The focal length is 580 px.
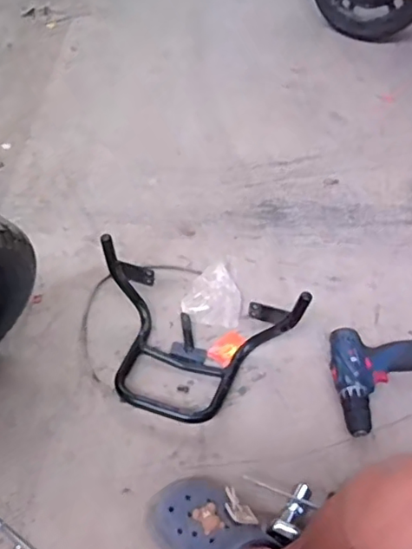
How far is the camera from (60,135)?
1.383 metres

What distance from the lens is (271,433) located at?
2.885 feet

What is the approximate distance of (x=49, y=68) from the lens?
158.3 cm

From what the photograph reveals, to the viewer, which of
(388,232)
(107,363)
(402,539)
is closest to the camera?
(402,539)

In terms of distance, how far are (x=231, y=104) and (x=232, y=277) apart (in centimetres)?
60.9

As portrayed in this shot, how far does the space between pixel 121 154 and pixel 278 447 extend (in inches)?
30.70

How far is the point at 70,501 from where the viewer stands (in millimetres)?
779

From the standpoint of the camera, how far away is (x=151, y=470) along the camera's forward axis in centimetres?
81.4

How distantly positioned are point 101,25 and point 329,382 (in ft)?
4.218

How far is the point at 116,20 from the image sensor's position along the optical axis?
1.764 m

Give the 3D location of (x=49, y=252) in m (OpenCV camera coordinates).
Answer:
(-0.298, -0.039, 1.109)

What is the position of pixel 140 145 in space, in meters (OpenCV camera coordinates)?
(-0.150, -0.292, 1.380)

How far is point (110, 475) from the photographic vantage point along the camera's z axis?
0.807m

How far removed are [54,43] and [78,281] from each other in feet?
2.897

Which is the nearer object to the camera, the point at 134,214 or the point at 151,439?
the point at 151,439

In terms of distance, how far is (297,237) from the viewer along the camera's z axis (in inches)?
45.64

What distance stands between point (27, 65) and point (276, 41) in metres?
0.677

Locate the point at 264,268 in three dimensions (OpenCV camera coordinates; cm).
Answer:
(10.8, -0.9, 110.0)

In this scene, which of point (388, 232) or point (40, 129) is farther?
point (40, 129)

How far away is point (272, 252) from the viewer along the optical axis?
3.697ft

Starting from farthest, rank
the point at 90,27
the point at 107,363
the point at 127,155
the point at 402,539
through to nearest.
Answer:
1. the point at 90,27
2. the point at 127,155
3. the point at 107,363
4. the point at 402,539

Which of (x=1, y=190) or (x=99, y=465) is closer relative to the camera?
(x=99, y=465)

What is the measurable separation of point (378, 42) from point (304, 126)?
366 mm
